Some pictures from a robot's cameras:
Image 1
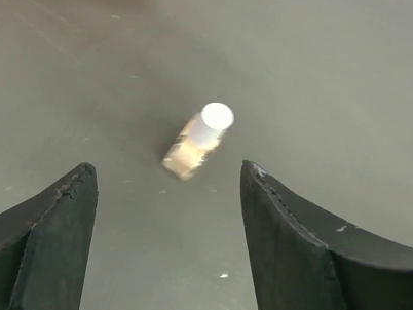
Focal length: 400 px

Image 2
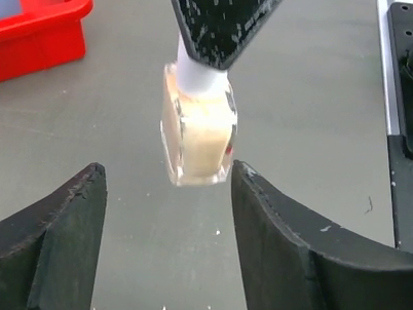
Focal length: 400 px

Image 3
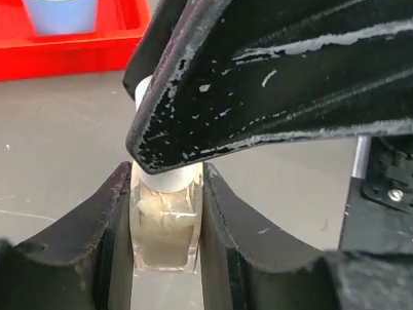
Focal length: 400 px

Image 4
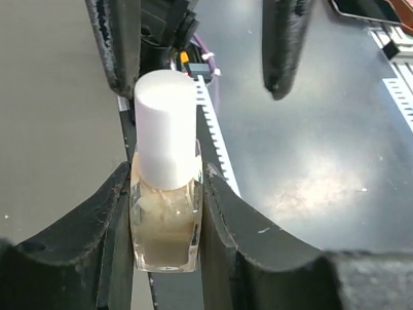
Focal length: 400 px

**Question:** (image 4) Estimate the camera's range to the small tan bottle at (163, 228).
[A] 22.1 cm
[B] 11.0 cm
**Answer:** B

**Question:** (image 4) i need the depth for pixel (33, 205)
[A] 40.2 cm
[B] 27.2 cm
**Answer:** A

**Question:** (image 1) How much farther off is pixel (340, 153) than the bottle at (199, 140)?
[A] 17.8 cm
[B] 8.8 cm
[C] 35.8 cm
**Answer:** B

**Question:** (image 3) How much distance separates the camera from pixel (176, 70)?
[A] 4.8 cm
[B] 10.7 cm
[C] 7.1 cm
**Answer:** C

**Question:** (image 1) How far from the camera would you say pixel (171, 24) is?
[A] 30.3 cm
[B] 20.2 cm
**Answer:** A

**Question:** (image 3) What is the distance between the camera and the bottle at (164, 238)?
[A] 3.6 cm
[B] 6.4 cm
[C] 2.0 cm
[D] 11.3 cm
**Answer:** D

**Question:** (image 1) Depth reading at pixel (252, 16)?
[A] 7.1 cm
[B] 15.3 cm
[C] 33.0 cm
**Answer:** C

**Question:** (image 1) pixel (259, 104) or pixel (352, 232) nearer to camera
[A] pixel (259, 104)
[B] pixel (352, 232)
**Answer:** B

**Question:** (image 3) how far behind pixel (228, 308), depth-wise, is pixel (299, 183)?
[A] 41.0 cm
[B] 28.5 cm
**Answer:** A

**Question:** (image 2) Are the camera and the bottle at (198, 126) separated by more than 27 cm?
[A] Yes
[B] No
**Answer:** B

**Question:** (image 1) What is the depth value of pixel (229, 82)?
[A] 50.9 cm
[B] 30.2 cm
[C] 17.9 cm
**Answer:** B

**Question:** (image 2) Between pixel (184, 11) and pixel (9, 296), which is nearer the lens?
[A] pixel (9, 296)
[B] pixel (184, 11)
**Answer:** A

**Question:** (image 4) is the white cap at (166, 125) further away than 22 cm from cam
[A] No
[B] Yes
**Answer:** A

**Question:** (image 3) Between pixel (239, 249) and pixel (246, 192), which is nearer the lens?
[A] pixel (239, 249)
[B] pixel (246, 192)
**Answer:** A

